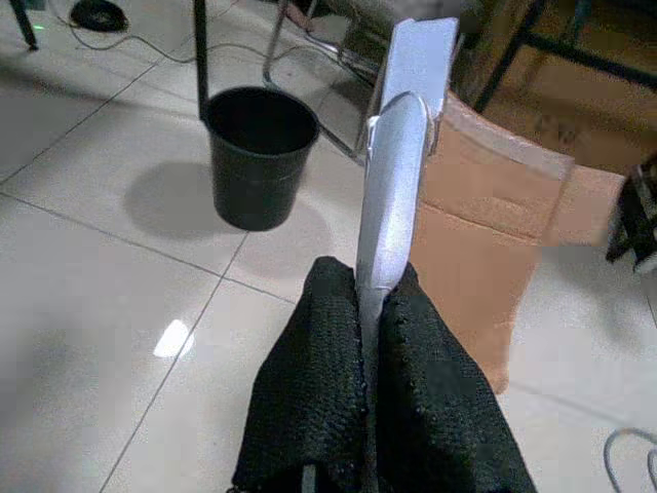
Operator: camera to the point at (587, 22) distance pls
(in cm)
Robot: 89.3
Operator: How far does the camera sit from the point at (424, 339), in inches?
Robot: 2.6
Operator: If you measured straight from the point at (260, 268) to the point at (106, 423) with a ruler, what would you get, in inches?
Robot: 16.2
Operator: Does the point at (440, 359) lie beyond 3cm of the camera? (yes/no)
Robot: yes
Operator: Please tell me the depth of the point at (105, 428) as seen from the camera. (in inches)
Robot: 27.3
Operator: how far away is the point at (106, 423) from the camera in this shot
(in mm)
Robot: 699
